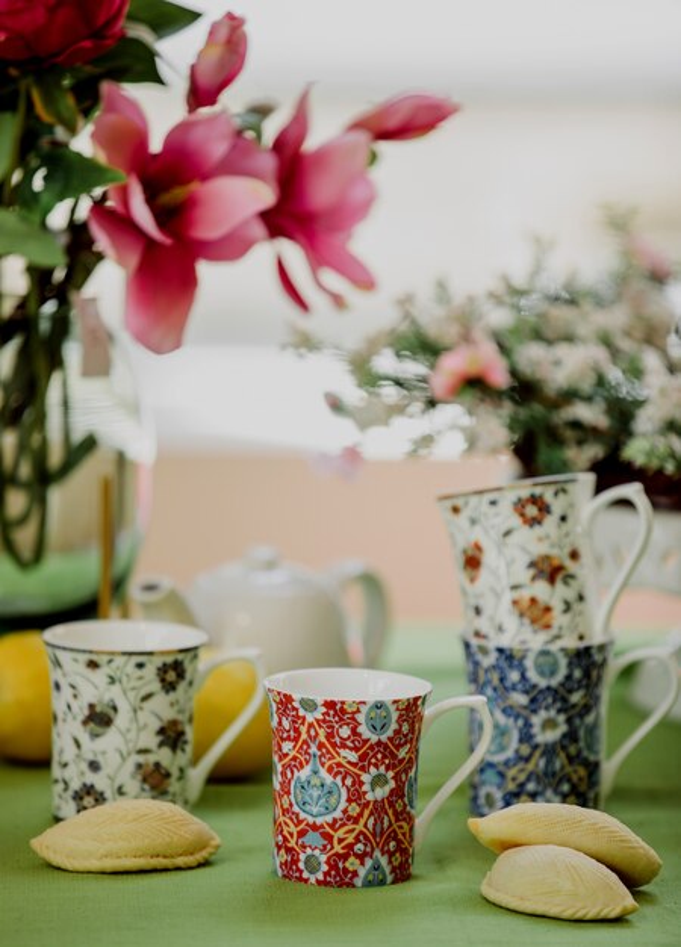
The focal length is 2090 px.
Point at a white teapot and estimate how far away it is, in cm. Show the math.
Pixel: (279, 610)
Endpoints: (130, 592), (385, 622)
Size in pixels = √((385 − 130)² + (622 − 592)²) = 257 px
Physical size ≈ 18.1 cm
Depth = focal length × physical size / size in pixels = 2090 × 18.1 / 257 = 147.2 cm
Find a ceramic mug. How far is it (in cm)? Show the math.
Pixel: (353, 772)
Endpoints: (332, 884), (374, 672)
Size in pixels = √((374 − 332)² + (884 − 672)²) = 216 px
Physical size ≈ 11.1 cm
Depth = focal length × physical size / size in pixels = 2090 × 11.1 / 216 = 107.4 cm
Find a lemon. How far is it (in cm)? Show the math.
Pixel: (221, 714)
Endpoints: (223, 664), (241, 778)
Size in pixels = √((241 − 223)² + (778 − 664)²) = 115 px
Physical size ≈ 7.1 cm
Depth = focal length × physical size / size in pixels = 2090 × 7.1 / 115 = 129.0 cm
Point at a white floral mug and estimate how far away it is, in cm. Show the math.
Pixel: (130, 711)
Endpoints: (67, 817), (176, 625)
Size in pixels = √((176 − 67)² + (817 − 625)²) = 221 px
Physical size ≈ 12.4 cm
Depth = focal length × physical size / size in pixels = 2090 × 12.4 / 221 = 117.3 cm
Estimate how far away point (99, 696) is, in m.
1.165
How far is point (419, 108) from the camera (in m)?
1.117
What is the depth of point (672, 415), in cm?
140.7
